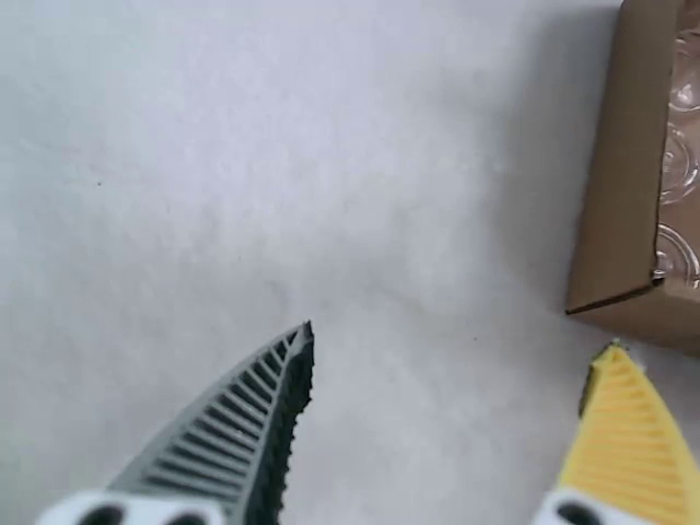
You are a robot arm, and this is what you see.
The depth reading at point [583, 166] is twenty centimetres.
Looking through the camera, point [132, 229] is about nineteen centimetres away.
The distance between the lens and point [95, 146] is twenty centimetres.
